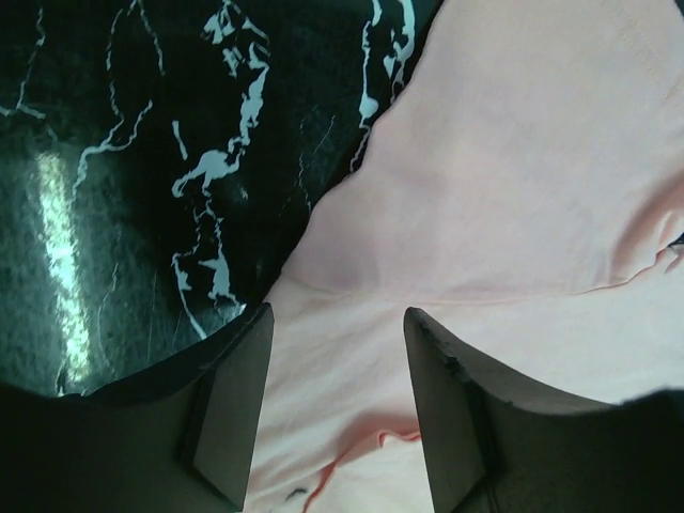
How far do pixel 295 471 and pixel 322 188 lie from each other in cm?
13.4

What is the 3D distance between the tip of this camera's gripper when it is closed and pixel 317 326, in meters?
0.03

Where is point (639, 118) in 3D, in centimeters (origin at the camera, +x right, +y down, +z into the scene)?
(14.2, -6.8, 19.7)

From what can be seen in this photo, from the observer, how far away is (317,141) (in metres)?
0.14

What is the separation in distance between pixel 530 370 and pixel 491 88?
16.5 cm

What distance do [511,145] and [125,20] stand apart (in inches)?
5.72

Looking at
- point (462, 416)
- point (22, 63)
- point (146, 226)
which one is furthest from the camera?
point (146, 226)

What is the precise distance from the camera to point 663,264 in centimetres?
25.5

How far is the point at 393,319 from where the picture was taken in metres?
0.19

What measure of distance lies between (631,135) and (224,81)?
0.19 m

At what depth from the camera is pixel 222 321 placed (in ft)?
0.51

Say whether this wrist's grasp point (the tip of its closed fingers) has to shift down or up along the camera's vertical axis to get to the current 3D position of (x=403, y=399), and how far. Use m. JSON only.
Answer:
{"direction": "down", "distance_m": 0.051}

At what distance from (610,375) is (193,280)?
0.929 feet

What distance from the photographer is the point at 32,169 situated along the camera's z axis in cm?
11.5

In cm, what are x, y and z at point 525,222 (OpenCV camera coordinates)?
(8.6, -1.8, 19.6)

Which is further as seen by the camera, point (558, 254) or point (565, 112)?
point (558, 254)

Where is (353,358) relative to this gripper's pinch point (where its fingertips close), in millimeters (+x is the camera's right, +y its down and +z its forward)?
(6, 25, 38)

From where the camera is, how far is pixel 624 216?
0.22m

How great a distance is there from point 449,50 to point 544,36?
1.73 inches

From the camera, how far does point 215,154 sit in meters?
0.13

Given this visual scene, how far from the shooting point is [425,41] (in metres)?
0.14

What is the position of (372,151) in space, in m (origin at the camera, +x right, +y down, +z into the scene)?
(0.010, -0.040, 0.152)

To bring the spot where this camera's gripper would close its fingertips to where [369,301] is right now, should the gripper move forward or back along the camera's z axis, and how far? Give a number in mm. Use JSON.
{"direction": "forward", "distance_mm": 29}

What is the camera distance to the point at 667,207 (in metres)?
0.23

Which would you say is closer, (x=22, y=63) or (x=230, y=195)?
(x=22, y=63)

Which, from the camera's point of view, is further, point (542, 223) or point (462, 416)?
point (542, 223)

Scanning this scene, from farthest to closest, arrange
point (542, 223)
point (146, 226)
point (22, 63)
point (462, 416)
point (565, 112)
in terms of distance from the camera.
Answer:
point (542, 223) > point (565, 112) > point (146, 226) > point (22, 63) > point (462, 416)
